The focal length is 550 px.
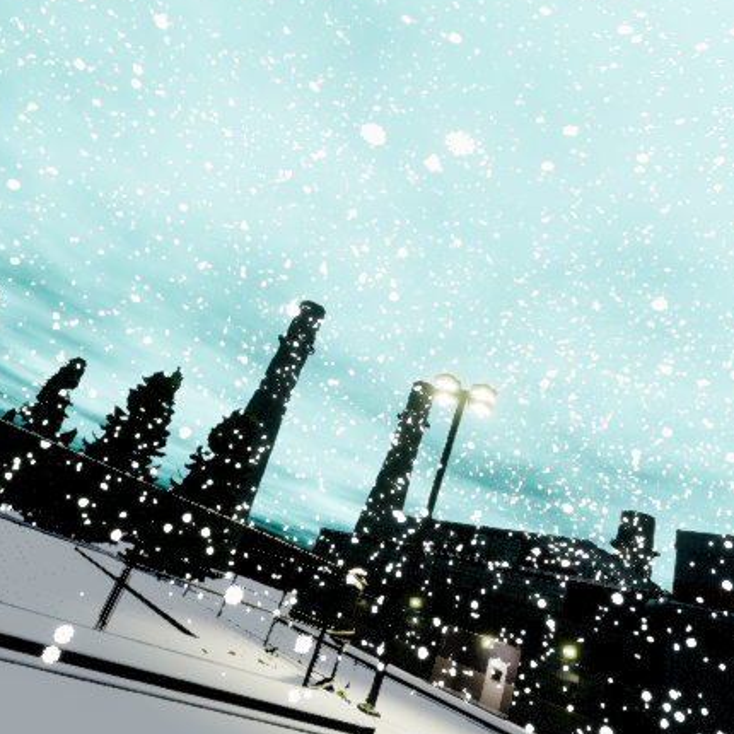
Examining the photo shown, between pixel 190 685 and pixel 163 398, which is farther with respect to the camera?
pixel 163 398

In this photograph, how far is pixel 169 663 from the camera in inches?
431

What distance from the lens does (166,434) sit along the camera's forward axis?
41.6 m

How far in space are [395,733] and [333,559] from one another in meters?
33.8

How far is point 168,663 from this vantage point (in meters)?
10.9

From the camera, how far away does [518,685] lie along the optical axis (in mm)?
29401

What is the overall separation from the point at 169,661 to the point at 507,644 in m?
24.6

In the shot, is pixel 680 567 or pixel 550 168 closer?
pixel 550 168

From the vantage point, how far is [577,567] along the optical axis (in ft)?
205

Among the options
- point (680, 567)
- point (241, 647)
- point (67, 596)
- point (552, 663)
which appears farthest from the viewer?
point (552, 663)

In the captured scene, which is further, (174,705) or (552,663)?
(552,663)

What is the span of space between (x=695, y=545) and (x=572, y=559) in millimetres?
40579

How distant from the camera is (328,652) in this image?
97.0ft

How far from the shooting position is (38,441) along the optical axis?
3828 centimetres

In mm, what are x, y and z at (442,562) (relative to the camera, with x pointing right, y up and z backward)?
(5303, -13507, -37910)

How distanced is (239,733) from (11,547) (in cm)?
1654

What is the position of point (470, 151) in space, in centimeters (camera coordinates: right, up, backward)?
(35, 72, -179)

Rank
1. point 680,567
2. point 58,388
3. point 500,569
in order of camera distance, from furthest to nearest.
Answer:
point 58,388
point 500,569
point 680,567

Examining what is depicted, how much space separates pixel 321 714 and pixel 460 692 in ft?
88.0

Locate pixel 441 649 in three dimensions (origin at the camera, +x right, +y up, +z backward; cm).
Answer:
(471, -1774, -3456)

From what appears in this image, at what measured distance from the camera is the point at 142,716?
8173 millimetres

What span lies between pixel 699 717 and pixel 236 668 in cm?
2138

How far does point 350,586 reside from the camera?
43.7 m
